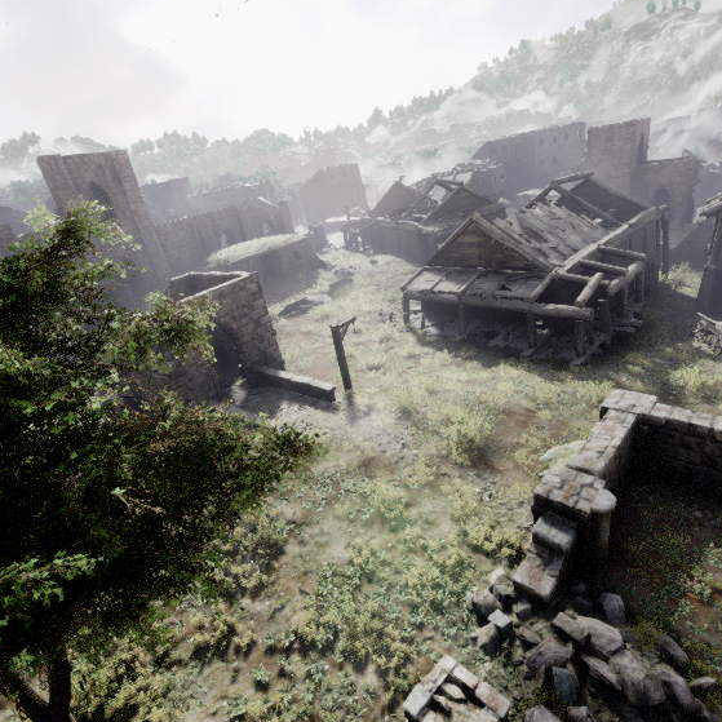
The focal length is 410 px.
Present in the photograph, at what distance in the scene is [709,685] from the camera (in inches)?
308

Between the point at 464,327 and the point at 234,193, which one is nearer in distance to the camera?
the point at 464,327

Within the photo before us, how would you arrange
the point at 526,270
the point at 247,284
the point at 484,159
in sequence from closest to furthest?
the point at 247,284 → the point at 526,270 → the point at 484,159

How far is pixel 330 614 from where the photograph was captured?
9.56 meters

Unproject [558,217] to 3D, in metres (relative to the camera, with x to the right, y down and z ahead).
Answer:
(12.30, -8.96, 25.57)

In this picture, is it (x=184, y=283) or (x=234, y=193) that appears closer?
(x=184, y=283)

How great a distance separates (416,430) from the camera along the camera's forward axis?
1535 cm

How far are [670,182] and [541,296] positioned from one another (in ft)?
115

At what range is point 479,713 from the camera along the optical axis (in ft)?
24.5

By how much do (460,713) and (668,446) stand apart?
9.77m

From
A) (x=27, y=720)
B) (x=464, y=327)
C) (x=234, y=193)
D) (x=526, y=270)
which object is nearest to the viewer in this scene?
(x=27, y=720)

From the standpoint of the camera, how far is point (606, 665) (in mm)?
7942

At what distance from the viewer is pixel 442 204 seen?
37137 millimetres

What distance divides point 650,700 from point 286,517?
9.16m

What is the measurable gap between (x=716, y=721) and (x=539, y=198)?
2905cm

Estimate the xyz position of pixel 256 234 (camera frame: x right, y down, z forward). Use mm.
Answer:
(-11087, -13415, 43387)

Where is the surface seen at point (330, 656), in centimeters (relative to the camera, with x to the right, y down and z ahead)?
(-68, 636, 905)

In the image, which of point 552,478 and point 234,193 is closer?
point 552,478

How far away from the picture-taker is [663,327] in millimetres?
22438

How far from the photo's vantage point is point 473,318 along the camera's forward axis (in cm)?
2613

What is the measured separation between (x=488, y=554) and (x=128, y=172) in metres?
37.4

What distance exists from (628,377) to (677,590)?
10524 mm

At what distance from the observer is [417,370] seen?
70.1 ft
